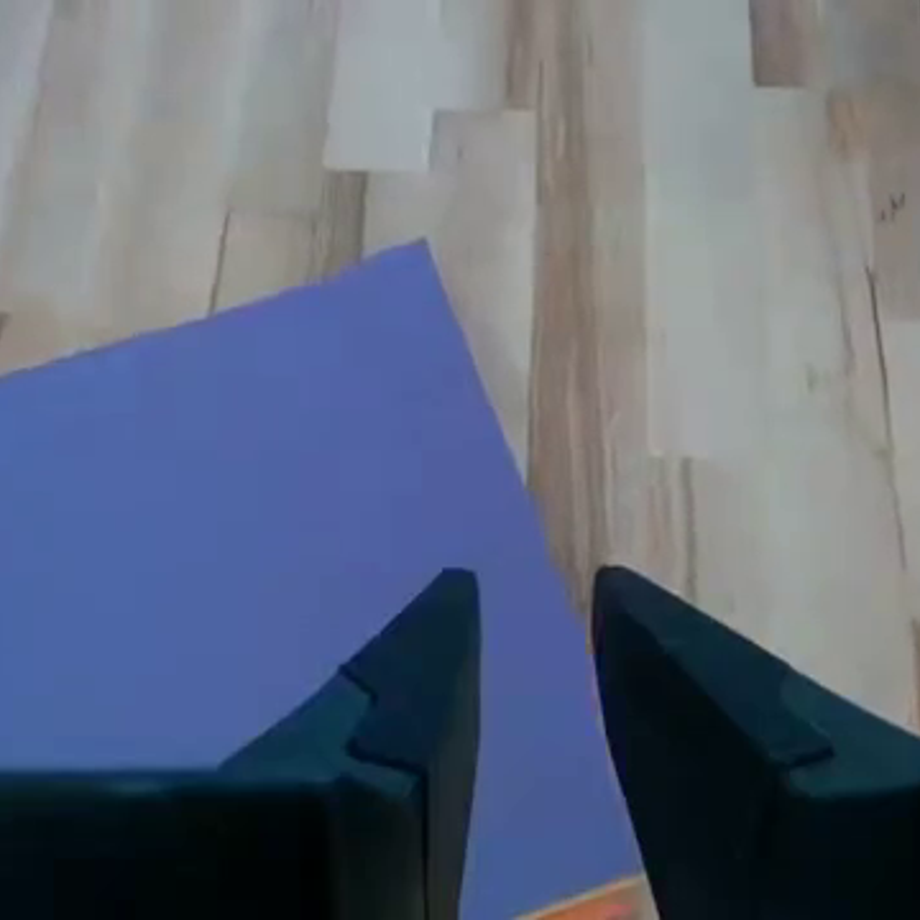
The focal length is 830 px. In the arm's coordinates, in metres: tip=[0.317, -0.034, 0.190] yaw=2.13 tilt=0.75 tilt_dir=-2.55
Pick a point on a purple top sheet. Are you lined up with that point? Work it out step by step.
Purple top sheet: pixel (80, 589)
Going straight down, the gripper lands at: (517, 738)
Error right in the image ≈ -0.155 m
Error up in the image ≈ 0.050 m
Image right, in the arm's axes = (cos(yaw), sin(yaw)) = (cos(2.13), sin(2.13)) = (-0.531, 0.848)
Image up, in the arm's axes = (-sin(yaw), cos(yaw)) = (-0.848, -0.531)
Move = error right × image right + error up × image up = -0.155 × (-0.531, 0.848) + 0.050 × (-0.848, -0.531) = (0.040, -0.158) m
New position = tip + move = (0.317, -0.034) + (0.040, -0.158) = (0.357, -0.192) m
Length of the move = √(0.040² + (-0.158)²) = 0.163 m
Lined up (within 0.02 m)? 0.163 ≥ 0.02, so no
